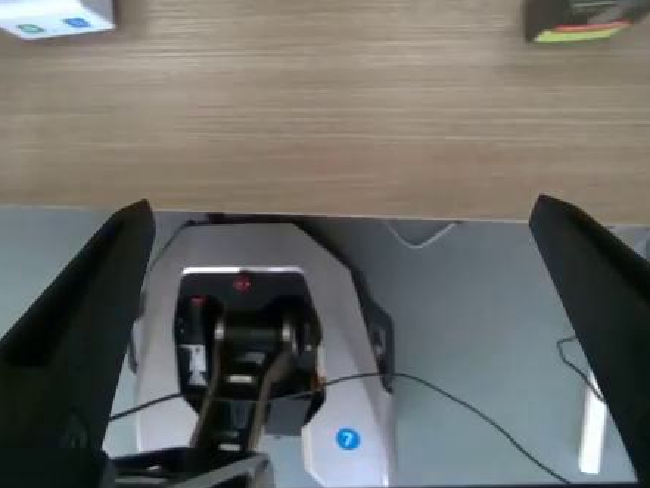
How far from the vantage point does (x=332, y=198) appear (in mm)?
368

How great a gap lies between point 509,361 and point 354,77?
948mm

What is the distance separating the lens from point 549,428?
112.4cm

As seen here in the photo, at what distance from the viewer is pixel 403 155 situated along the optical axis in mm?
356

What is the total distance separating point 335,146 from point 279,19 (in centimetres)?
10.5

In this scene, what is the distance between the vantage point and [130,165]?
39.4 cm

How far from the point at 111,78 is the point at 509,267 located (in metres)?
0.937

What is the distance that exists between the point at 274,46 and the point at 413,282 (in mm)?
842

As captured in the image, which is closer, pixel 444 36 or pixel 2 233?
pixel 444 36

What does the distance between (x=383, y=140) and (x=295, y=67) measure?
3.44 inches

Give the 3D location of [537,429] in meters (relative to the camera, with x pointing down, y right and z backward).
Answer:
(0.428, 0.488, -1.129)

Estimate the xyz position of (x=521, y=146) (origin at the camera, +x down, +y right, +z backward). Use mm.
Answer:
(-68, 137, -342)

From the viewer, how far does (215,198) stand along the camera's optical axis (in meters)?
0.384

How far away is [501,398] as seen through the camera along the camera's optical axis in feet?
3.725

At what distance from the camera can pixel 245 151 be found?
0.375 meters

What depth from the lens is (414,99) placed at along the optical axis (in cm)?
34.9

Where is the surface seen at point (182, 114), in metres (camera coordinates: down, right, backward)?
(-0.104, -0.115, -0.380)

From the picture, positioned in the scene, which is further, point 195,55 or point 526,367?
point 526,367

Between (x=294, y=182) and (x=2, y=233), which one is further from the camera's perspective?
(x=2, y=233)

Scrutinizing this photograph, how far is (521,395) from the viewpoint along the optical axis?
1126 mm

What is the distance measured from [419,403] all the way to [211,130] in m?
0.972
